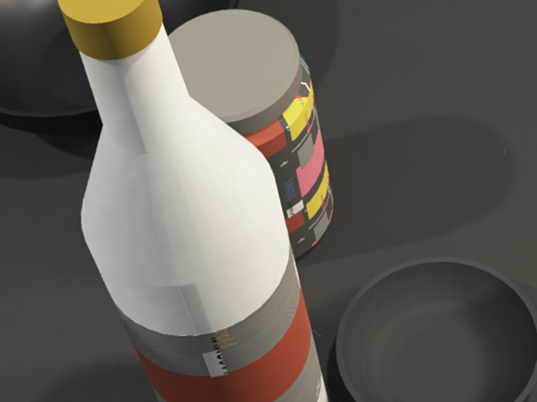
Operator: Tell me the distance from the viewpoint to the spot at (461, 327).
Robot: Roughly 668 millimeters.
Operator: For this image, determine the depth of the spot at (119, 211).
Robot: 478 millimeters or so.
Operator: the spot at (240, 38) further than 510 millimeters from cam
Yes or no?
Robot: Yes.
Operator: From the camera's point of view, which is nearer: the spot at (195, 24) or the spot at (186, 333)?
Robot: The spot at (186, 333) is nearer the lens.
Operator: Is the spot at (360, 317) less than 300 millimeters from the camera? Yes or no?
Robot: No.
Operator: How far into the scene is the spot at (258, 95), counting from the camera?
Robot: That's 616 millimeters.
